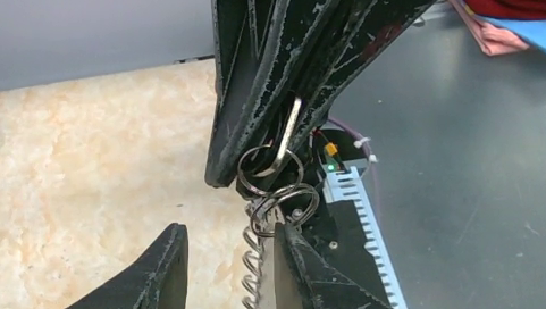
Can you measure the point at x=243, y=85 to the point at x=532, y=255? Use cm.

Estimated: 47.7cm.

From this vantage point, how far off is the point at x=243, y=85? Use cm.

13.9cm or so.

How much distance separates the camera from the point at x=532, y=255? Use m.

It's 0.513m away.

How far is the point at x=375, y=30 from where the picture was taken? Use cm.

12.4cm or so.

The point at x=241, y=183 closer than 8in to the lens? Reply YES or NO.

YES.

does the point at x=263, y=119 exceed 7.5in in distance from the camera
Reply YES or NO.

NO.

